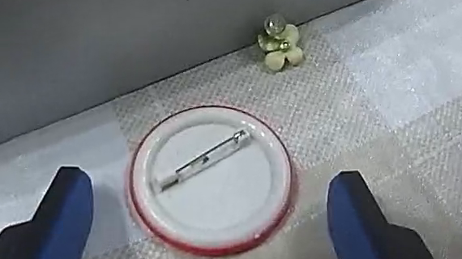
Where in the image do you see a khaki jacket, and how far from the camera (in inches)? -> I'd need a view that shows the khaki jacket, and this one doesn't.
Would you mind estimating how wide the round badge seen at <212, 187> is in inches? Answer in a sentence. -> The width across the round badge seen at <212, 187> works out to 1.7 inches.
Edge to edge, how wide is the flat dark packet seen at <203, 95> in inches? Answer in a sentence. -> This image doesn't seem to have a flat dark packet in it.
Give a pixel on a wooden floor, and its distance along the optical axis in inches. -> I can't find the wooden floor in this picture.
